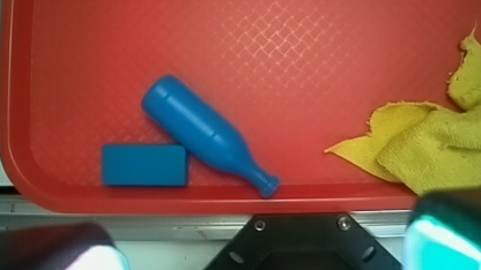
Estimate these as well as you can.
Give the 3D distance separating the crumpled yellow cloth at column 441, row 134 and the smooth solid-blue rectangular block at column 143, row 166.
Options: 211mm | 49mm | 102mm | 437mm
211mm
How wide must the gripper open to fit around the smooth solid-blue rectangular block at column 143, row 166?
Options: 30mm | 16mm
30mm
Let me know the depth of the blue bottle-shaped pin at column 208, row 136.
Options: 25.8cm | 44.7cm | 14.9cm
25.8cm
